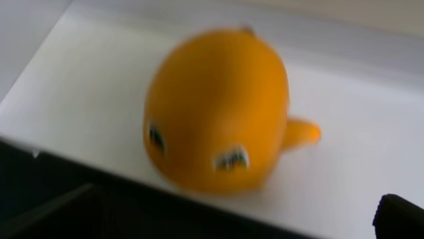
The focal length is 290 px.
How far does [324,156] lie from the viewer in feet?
0.725

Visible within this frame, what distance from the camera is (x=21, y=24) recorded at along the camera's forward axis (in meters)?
0.275

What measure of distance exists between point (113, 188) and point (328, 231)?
221mm

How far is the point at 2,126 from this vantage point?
26.4 cm

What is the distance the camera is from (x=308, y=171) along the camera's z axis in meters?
0.217

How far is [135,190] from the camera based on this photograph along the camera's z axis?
12.23 inches

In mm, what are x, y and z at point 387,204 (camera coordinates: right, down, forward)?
(57, 28, 90)

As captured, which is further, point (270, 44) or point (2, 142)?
point (2, 142)

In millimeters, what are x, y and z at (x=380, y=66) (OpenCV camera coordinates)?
(153, -48, 251)

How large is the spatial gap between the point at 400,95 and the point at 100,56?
277mm

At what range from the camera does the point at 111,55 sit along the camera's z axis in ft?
0.934

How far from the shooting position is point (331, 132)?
0.228 m

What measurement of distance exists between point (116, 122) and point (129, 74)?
0.049 meters

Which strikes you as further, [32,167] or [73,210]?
[32,167]

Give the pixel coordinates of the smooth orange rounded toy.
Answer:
(217, 111)

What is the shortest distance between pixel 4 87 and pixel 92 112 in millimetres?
92

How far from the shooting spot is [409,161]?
0.699 ft

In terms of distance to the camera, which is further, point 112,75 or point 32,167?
point 32,167
